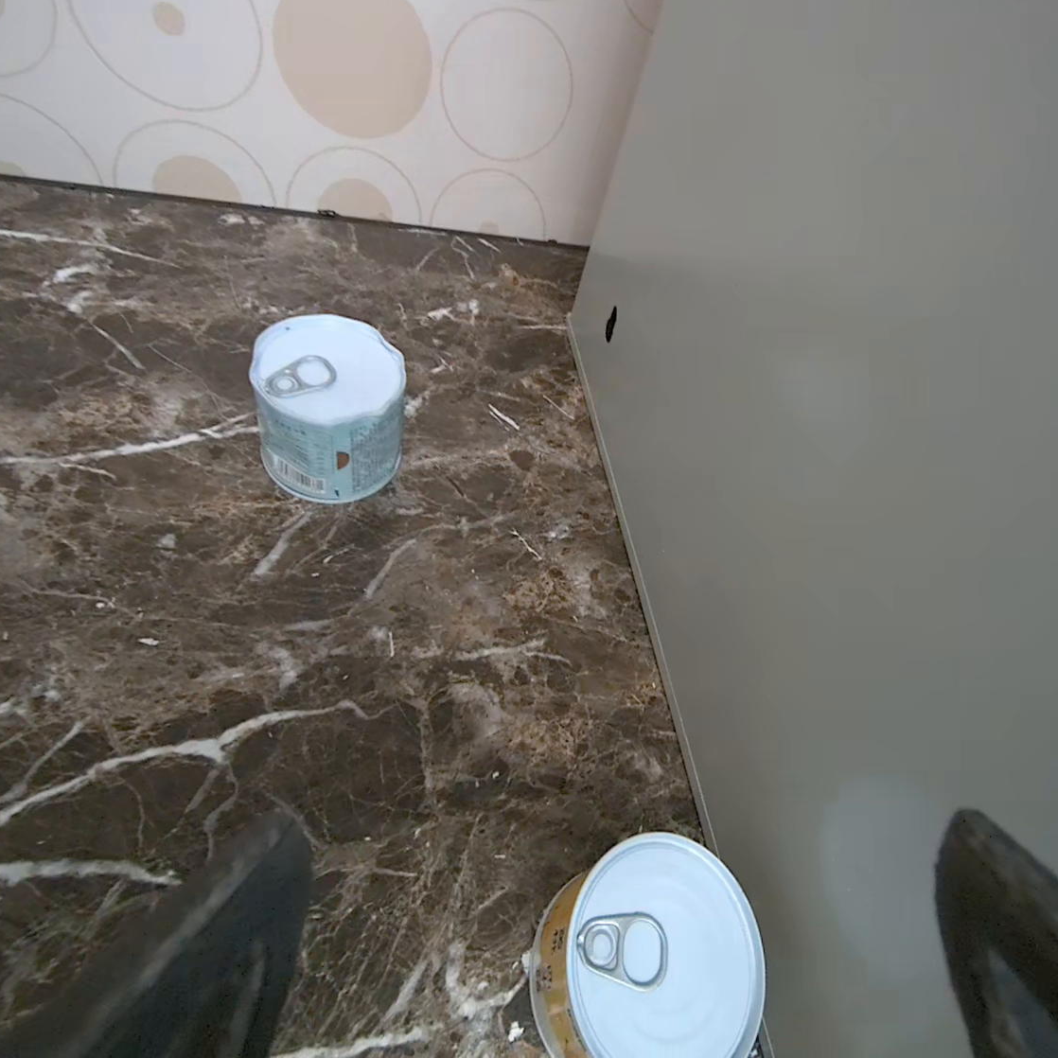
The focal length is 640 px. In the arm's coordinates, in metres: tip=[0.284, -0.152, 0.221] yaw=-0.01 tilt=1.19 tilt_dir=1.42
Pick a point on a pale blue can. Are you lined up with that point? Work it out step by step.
Pale blue can: at (326, 374)
Where the gripper would land, going straight down: (438, 992)
Offset right in the picture ≈ -0.103 m
Offset up in the picture ≈ 0.234 m
Picture right, in the arm's axes = (cos(yaw), sin(yaw)) = (cos(-0.01), sin(-0.01)) = (1.000, -0.010)
Picture up, in the arm's axes = (-sin(yaw), cos(yaw)) = (0.010, 1.000)
Move = offset right · picture right + offset up · picture up = -0.103 · (1.000, -0.010) + 0.234 · (0.010, 1.000) = (-0.101, 0.235) m
Goal = tip + move = (0.284, -0.152) + (-0.101, 0.235) = (0.183, 0.083) m
Length of the move = √((-0.101)² + 0.235²) = 0.256 m
Lined up (within 0.02 m)? 0.256 ≥ 0.02, so no
